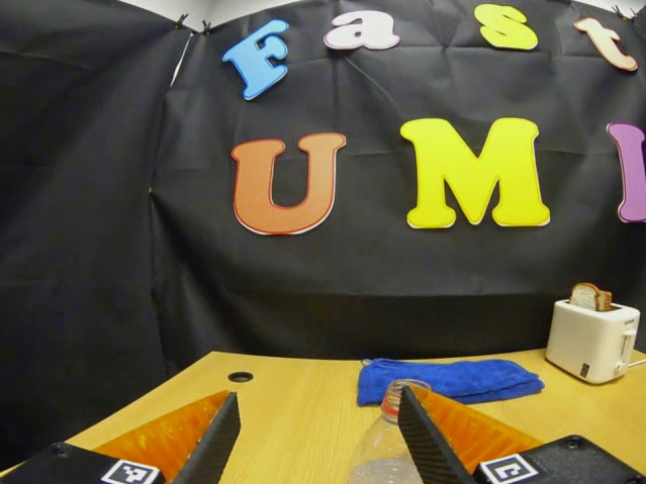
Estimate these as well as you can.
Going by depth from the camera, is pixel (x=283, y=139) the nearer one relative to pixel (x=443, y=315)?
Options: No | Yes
No
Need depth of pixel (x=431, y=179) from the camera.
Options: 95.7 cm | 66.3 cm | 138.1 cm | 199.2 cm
66.3 cm
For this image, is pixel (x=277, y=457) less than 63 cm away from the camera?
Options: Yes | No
Yes
